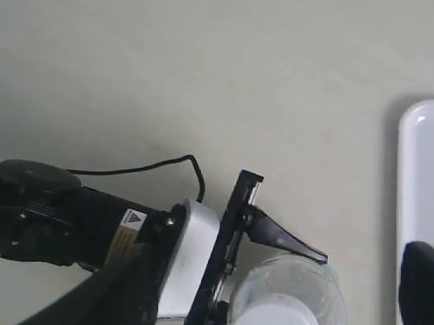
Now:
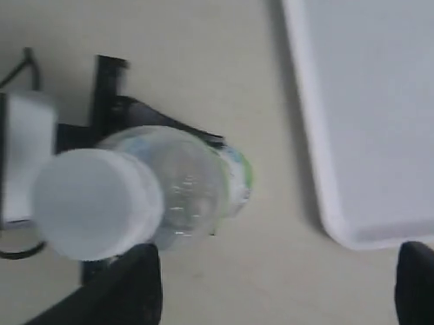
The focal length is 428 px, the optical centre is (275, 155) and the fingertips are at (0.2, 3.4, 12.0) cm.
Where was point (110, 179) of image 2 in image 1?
out of view
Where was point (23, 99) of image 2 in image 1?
[199, 215]
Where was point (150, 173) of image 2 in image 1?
[314, 317]
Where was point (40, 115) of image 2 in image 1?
[210, 231]
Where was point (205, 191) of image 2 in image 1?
out of view
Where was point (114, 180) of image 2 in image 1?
out of view
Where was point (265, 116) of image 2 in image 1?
[360, 237]
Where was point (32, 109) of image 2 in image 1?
[204, 225]
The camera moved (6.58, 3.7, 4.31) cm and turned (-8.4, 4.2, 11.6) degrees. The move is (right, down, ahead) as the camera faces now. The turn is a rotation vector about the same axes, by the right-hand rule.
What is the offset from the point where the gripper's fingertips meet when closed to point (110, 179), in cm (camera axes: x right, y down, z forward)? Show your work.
Match in image 1: out of view, so can't triangulate
Depth by eye: about 14.6 cm
Right of the camera = (x - centre x) * depth / focal length = (110 - 275) * 14.6 / 428 = -5.6 cm
Down from the camera = (y - centre y) * depth / focal length = (179 - 155) * 14.6 / 428 = 0.8 cm
Offset = (right, down, depth) - fingertips = (-5.6, 0.8, 14.6) - (0.2, 3.4, 12.0) = (-5.8, -2.6, 2.6) cm
Would closing now pinch that exact spot? no
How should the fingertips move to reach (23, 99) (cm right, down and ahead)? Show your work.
Match in image 1: (199, 215)
Lens distortion: small
Without the rotation = (199, 215) rotated by (8.4, -4.2, -11.6) degrees = (175, 170)
Parallax in x = 175 - 23 = 152 px
Pixels from centre = 175 - 275 = -100 px
Depth = (focal length * move right - pixels from centre * move ahead) / parallax = (428 * 6.58 - (-100) * 4.31) / 152 = (2816.24 - (-431)) / 152 = 3247.24 / 152 = 21.4 cm
Right of the camera: about -12.4 cm
Down from the camera: about -2.7 cm
Offset = (right, down, depth) - fingertips = (-12.4, -2.7, 21.4) - (0.2, 3.4, 12.0) = (-12.6, -6.1, 9.4) cm
Would closing now pinch that exact spot? no
